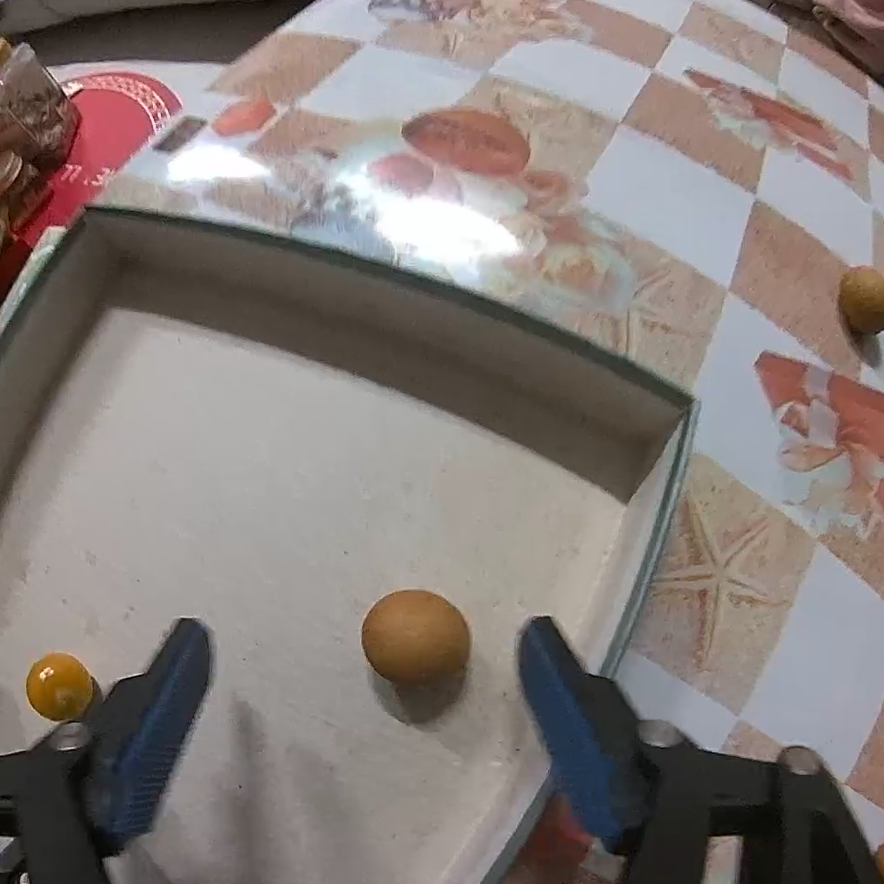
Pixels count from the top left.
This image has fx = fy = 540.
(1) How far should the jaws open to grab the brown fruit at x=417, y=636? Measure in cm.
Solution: About 2.6 cm
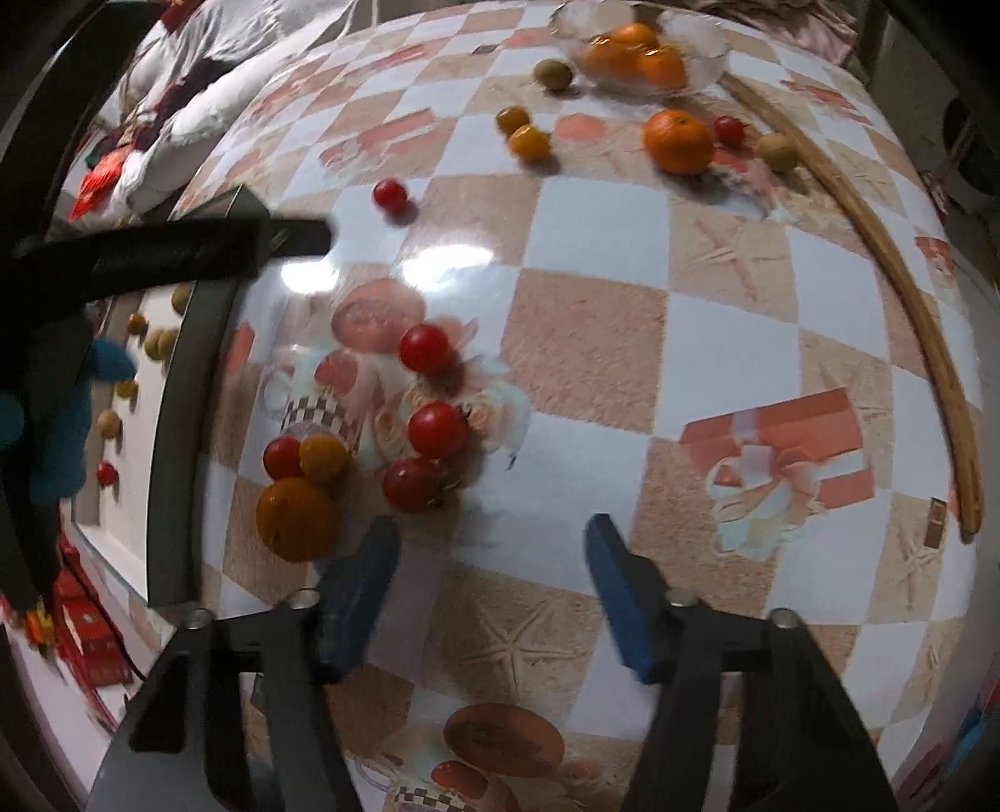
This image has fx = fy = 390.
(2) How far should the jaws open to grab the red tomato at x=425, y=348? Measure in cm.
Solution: About 2.1 cm
